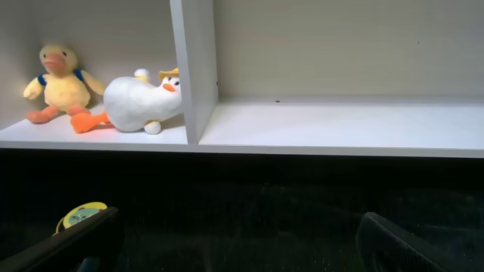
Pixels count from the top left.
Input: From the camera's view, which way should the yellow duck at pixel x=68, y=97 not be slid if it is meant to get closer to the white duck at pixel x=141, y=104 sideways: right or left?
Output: left
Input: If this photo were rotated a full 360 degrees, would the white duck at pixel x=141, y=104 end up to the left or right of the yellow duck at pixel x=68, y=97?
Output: right
